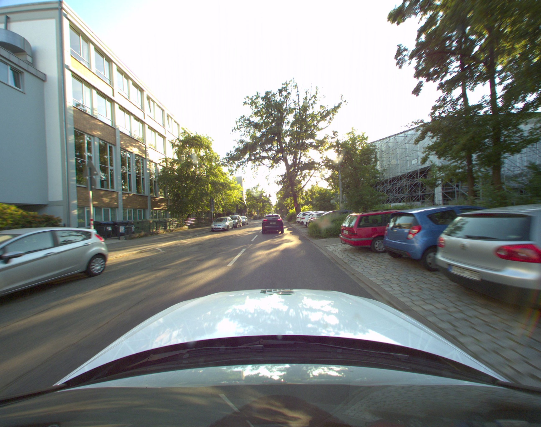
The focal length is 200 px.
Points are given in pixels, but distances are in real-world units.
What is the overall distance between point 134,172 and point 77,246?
2058 cm

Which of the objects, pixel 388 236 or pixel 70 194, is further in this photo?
pixel 70 194

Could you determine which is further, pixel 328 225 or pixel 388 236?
pixel 328 225

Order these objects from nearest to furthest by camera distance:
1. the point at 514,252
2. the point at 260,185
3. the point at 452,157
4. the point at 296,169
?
the point at 514,252
the point at 452,157
the point at 296,169
the point at 260,185

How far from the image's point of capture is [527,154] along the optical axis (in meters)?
27.3

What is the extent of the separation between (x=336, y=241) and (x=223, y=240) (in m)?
6.81

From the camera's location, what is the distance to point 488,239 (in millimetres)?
2935

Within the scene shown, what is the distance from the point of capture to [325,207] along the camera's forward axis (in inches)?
1183

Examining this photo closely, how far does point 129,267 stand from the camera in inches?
263

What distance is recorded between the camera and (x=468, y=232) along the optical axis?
3.35 m

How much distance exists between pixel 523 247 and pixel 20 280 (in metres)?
8.51

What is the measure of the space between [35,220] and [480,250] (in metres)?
15.8

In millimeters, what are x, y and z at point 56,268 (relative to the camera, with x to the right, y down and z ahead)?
(-5165, 1325, 4797)

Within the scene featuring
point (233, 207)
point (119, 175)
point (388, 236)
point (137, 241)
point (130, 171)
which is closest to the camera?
point (388, 236)

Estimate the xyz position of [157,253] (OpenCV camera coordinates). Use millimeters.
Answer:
(-5427, 1877, 9368)

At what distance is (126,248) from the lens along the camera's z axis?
11.2 metres

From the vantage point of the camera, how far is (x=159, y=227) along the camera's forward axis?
19.5 metres

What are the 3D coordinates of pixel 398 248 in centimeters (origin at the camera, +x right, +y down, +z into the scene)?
(335, 97, 546)

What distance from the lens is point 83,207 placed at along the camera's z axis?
16298 millimetres

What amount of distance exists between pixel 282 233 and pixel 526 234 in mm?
13644

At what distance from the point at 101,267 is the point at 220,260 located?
343 centimetres

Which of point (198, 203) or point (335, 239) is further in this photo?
point (198, 203)

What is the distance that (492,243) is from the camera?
2.88m
